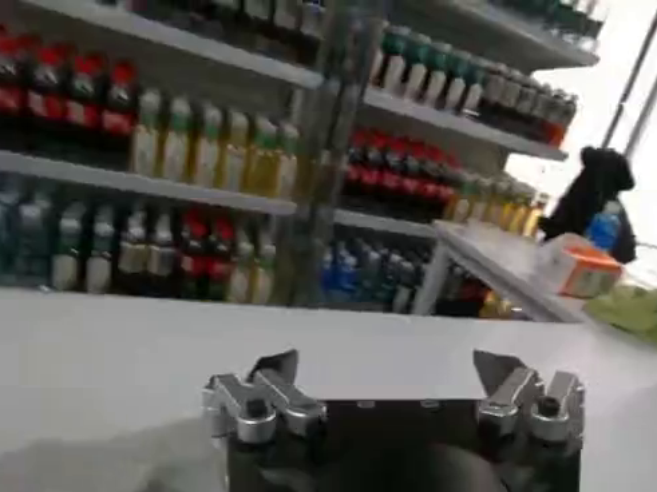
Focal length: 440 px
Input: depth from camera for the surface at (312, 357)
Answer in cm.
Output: about 45.2 centimeters
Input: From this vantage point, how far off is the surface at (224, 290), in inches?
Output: about 52.0 inches
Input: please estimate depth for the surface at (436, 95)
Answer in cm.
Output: about 135.9 centimeters
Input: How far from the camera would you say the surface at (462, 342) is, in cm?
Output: about 56.6 centimeters
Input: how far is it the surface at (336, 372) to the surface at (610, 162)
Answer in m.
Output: about 1.350 meters
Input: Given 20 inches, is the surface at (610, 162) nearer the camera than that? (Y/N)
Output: N
